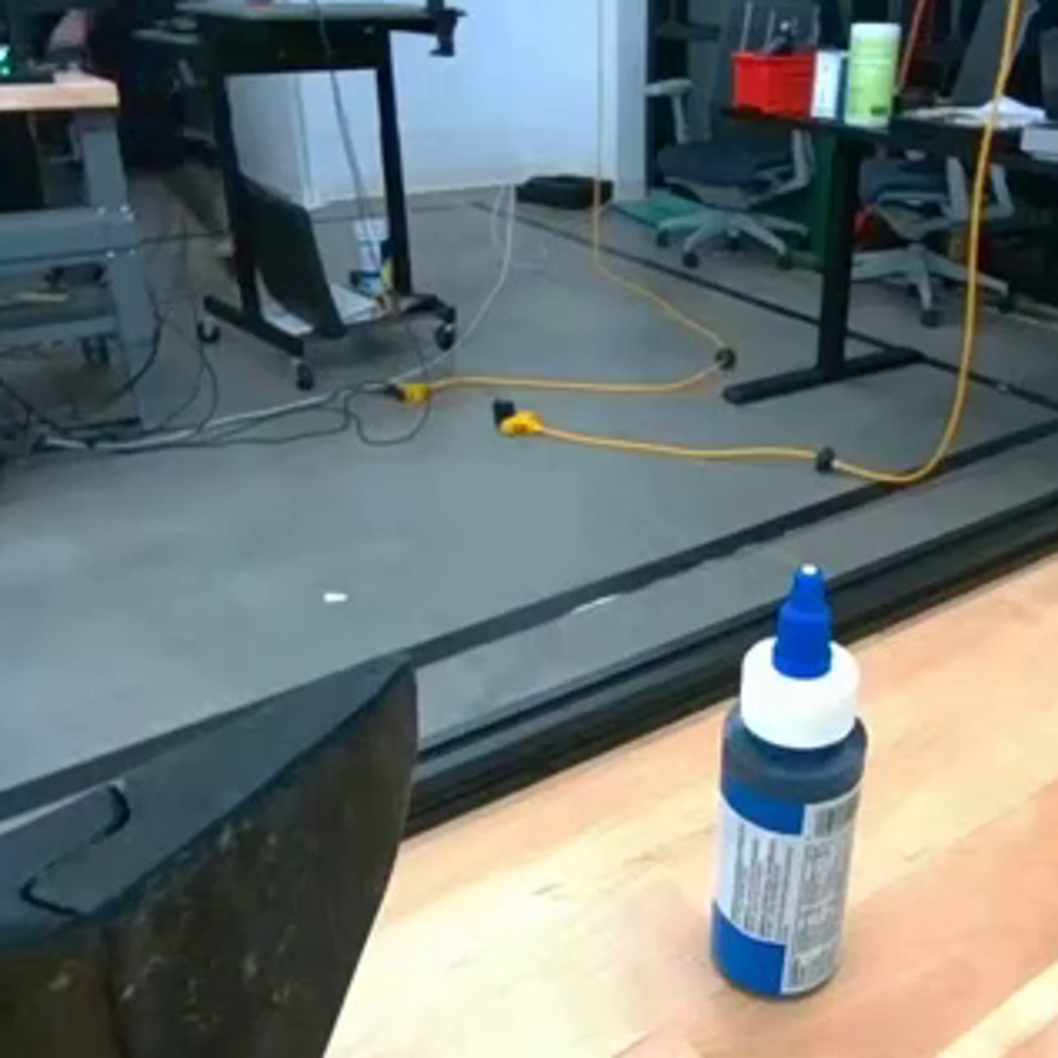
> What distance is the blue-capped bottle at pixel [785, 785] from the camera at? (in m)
0.247 m
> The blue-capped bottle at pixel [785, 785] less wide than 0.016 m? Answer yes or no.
no
